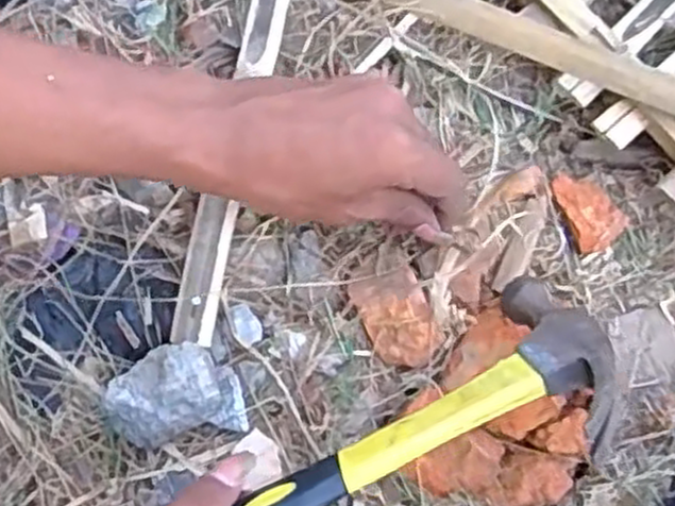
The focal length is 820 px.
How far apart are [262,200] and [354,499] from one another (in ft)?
0.52

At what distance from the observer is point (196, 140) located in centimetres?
34.1

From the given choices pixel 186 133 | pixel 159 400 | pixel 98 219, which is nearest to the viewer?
pixel 186 133

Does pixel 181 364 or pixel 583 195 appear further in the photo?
pixel 583 195

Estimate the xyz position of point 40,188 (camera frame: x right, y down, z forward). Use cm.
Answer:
(-15.9, -3.4, 43.7)

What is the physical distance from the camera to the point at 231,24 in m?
0.45

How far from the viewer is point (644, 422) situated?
422 millimetres

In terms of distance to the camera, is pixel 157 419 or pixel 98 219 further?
pixel 98 219

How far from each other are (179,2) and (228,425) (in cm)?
22.9

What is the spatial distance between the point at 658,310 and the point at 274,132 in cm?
23.5

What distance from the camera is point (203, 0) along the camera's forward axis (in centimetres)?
44.8

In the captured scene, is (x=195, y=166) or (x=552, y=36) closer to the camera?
(x=195, y=166)

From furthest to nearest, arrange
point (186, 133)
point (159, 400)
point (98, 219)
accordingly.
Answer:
point (98, 219)
point (159, 400)
point (186, 133)

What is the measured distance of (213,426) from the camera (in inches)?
16.06

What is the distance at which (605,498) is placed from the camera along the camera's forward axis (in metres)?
0.41

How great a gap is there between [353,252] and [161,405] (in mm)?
126

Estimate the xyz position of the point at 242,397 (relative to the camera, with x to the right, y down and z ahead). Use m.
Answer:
(-0.047, 0.072, 0.410)

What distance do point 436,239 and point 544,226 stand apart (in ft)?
0.21

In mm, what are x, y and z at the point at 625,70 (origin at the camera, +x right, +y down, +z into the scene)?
(146, -93, 416)

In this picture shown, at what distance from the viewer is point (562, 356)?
0.35 m

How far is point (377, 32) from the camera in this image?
1.533ft

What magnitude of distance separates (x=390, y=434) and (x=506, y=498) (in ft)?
0.33

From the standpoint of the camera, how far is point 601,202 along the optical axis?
0.44 metres
